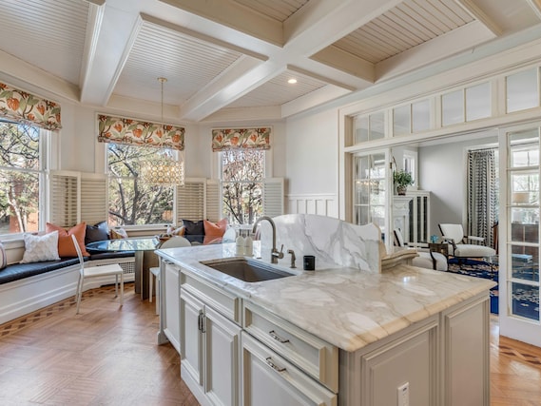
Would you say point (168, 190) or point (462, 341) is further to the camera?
point (168, 190)

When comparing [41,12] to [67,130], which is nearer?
[41,12]

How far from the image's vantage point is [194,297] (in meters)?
1.87

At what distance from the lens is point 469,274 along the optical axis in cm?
524

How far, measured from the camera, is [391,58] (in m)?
3.49

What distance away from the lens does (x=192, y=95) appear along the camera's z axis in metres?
4.69

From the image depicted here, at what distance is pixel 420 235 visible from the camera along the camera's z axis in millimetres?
7217

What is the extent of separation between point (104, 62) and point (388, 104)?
10.9 ft

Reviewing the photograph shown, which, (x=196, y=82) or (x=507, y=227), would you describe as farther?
(x=196, y=82)

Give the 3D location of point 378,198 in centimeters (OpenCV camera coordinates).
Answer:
(145, -6, 407)

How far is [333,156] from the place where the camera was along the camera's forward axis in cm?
449

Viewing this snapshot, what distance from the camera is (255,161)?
5.63 m

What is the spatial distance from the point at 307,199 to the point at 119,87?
330cm

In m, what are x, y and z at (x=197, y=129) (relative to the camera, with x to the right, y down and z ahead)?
(-1.38, -1.38, 5.57)

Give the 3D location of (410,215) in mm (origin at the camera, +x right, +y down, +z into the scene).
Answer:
(3237, 286, 7091)

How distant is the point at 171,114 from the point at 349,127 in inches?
117

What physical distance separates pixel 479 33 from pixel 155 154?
184 inches

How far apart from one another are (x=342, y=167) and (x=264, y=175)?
1.65 m

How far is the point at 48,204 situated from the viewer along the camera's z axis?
4.07 meters

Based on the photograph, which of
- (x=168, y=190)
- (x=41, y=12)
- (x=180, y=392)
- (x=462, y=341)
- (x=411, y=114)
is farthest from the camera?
(x=168, y=190)

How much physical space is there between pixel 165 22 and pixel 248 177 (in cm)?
343

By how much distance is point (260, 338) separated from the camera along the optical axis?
4.20 feet

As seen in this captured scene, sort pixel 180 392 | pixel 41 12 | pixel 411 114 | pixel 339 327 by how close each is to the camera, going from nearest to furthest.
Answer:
pixel 339 327, pixel 180 392, pixel 41 12, pixel 411 114
